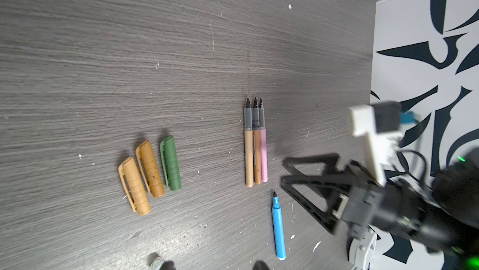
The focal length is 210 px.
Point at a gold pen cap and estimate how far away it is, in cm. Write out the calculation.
Location: (154, 184)
Endpoints: (141, 143), (157, 197)
Size in pixels = √((157 - 141)² + (197 - 143)²) = 56 px
Real size ≈ 5.7 cm
Distance from the camera = focal length · real size / size in pixels = 210 · 5.7 / 56 = 21.4 cm
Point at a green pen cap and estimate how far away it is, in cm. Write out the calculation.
Location: (167, 146)
Endpoints: (166, 138), (174, 190)
Size in pixels = √((174 - 166)² + (190 - 138)²) = 53 px
Real size ≈ 5.6 cm
Distance from the camera = focal length · real size / size in pixels = 210 · 5.6 / 53 = 22.2 cm
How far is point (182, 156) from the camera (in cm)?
25.9
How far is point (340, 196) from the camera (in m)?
0.256
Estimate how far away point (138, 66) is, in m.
0.218
